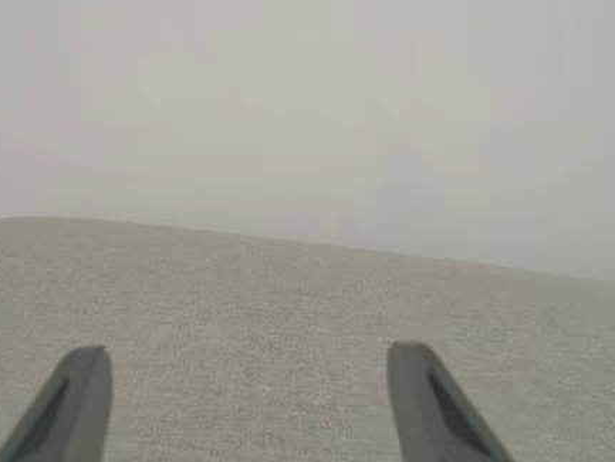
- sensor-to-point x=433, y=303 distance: 430 millimetres
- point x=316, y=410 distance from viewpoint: 335 millimetres
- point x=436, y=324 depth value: 406 millimetres
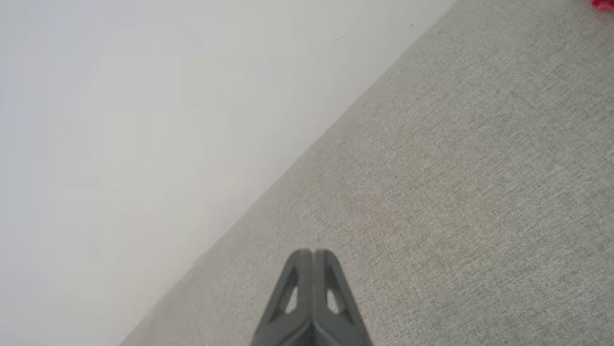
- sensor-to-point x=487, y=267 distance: 179 millimetres
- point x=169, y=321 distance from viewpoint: 467 millimetres
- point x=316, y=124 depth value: 612 millimetres
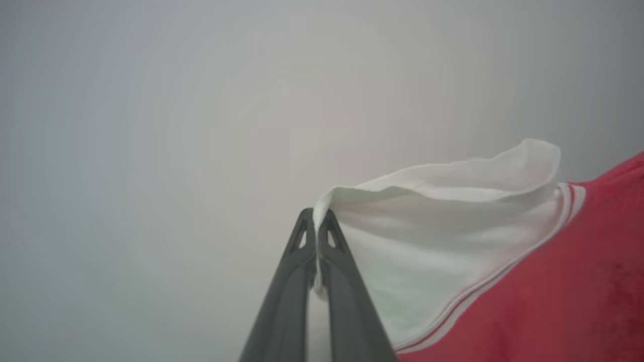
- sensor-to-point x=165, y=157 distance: 323 millimetres
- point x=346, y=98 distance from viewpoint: 354 millimetres
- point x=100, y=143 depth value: 311 millimetres
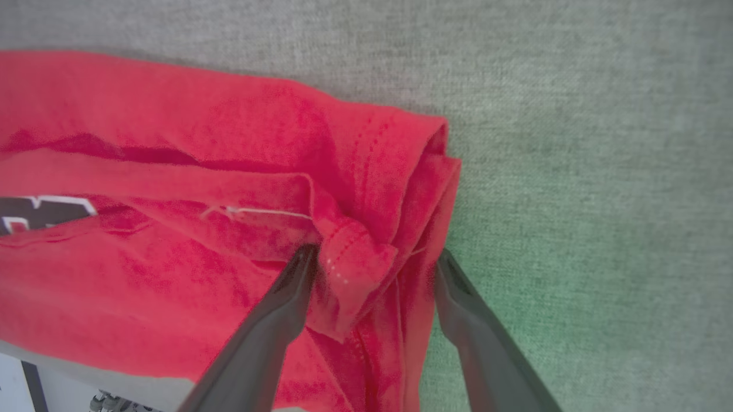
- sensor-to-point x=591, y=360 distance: 90 millimetres
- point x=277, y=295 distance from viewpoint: 77 millimetres
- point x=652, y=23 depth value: 69 millimetres
